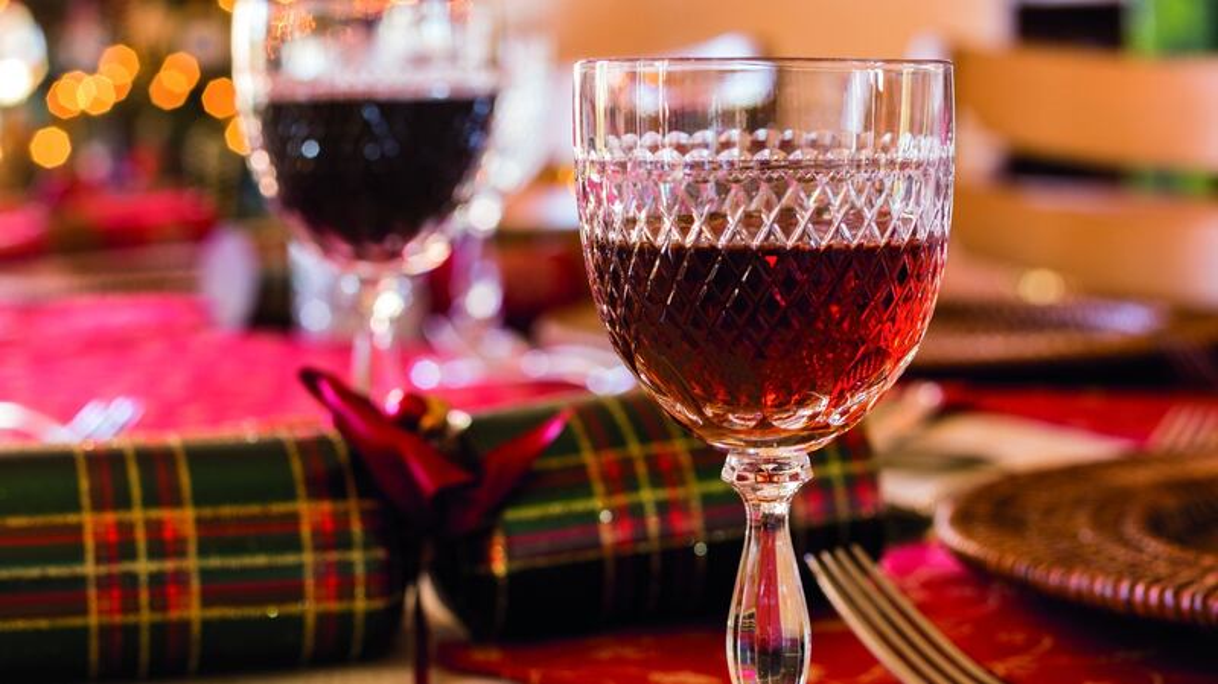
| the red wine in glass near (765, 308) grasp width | 7.0 centimetres |
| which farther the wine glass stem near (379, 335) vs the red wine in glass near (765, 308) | the wine glass stem |
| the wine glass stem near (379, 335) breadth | 1.2 centimetres |
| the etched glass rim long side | 7.9 centimetres |
